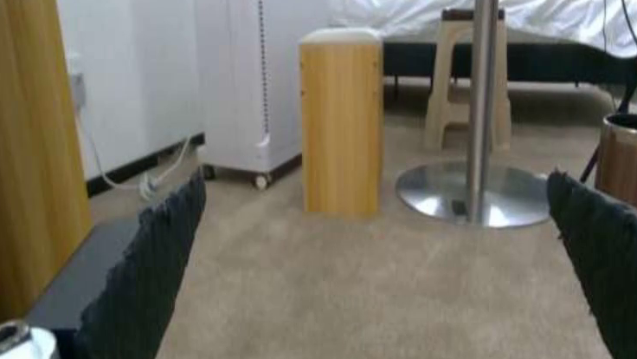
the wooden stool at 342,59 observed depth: 1.22 meters
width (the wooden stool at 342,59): 0.24 meters
